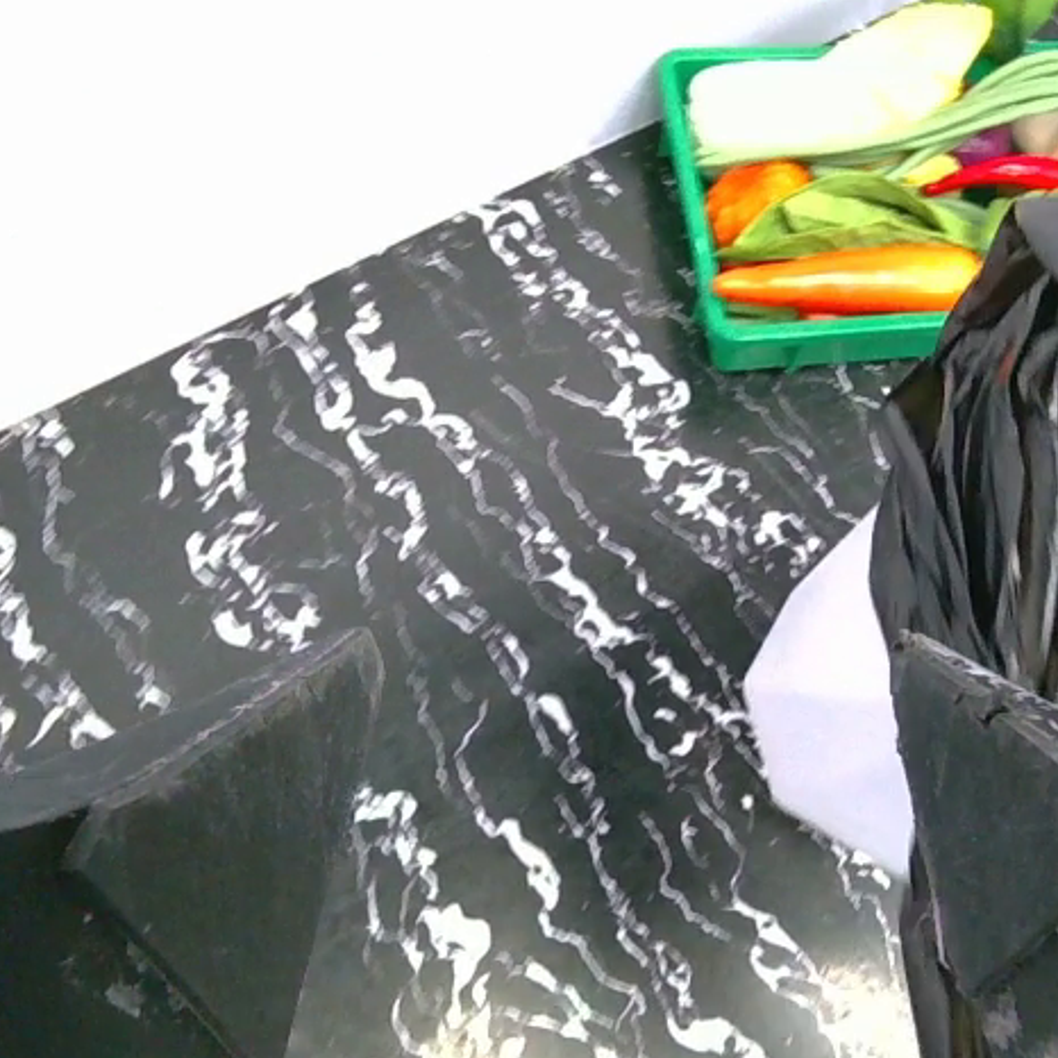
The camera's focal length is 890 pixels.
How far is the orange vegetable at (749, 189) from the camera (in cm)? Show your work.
Real size: about 6.5 cm
Edges: (710, 221), (787, 161)
Apparent size = sqrt((787 - 710)^2 + (221 - 161)^2) = 98 px
Distance = focal length * real size / apparent size = 890 * 6.5 / 98 = 59.0 cm
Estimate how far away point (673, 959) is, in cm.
47.7
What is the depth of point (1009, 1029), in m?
0.103
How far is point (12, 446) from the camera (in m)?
0.545
